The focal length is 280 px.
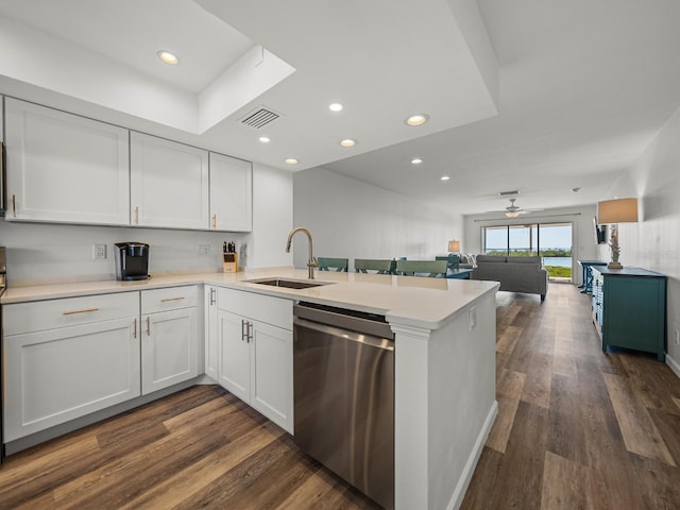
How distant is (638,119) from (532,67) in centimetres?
195

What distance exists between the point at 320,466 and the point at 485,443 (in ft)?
3.17

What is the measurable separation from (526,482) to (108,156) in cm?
337

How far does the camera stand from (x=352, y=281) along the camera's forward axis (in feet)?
6.87

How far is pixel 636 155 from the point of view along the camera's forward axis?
416cm

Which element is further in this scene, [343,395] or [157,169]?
[157,169]

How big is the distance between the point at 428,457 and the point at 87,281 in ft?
9.01

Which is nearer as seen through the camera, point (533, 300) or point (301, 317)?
point (301, 317)

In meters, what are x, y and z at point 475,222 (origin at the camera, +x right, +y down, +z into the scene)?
(5.58, -1.34, 11.49)

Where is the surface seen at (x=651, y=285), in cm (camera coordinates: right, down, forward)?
(318, 31, 285)

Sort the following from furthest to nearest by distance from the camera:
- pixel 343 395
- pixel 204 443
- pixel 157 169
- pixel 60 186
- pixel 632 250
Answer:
1. pixel 632 250
2. pixel 157 169
3. pixel 60 186
4. pixel 204 443
5. pixel 343 395

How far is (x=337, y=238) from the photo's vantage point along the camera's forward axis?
16.7 ft

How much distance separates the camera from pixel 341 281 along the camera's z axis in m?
2.11

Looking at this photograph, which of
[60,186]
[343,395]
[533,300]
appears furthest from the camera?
[533,300]

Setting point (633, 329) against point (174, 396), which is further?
point (633, 329)

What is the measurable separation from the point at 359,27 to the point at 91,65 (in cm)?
185

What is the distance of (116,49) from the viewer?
1835 mm

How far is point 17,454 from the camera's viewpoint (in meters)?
1.58

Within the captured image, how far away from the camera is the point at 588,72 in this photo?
7.13 feet

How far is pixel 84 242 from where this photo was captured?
2275 millimetres

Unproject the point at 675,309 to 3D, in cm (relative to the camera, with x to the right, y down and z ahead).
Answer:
(310, 51, 258)

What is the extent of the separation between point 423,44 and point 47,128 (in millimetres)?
2455

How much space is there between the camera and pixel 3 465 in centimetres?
150
